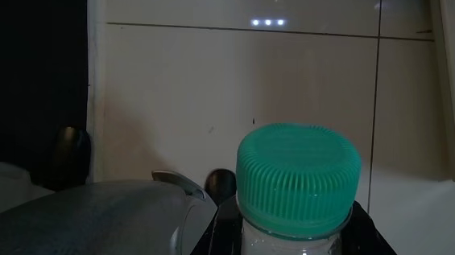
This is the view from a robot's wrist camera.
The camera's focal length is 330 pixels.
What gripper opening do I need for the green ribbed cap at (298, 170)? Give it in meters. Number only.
0.027
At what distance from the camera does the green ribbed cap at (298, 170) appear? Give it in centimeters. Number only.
6.7
